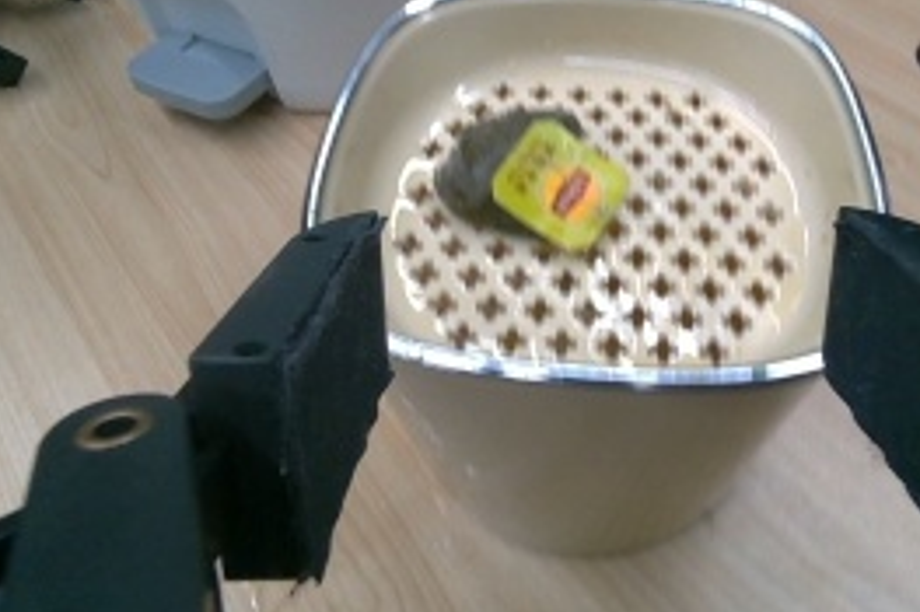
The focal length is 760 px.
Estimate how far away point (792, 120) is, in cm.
22.8
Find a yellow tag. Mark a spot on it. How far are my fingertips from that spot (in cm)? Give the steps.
Where the fingertips would meet: pixel (604, 250), depth ≈ 11.2 cm
Yellow tag: pixel (557, 183), depth ≈ 21.0 cm
Ahead = object depth - fingertip depth = 21.0 - 11.2 = 9.8 cm
Right of the fingertips ≈ -0.5 cm
Down from the fingertips ≈ -1.3 cm
Straight-line distance = √(ahead² + right² + down²) = √(9.8² + (-0.5)² + (-1.3)²) = 9.9 cm
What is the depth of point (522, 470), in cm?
19.6
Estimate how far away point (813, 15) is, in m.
0.447
